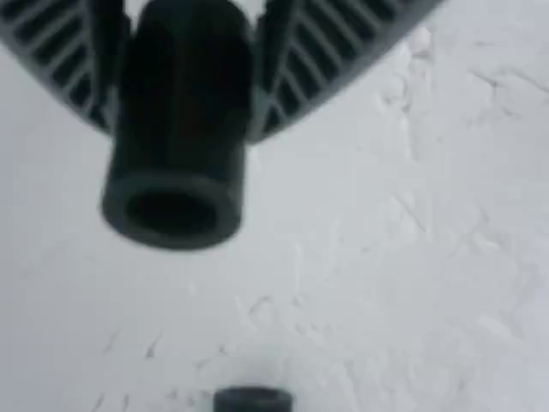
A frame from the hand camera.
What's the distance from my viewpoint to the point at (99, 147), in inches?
7.9 in

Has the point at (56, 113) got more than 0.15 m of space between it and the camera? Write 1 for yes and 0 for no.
1

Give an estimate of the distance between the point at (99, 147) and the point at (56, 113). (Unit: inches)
1.1 in

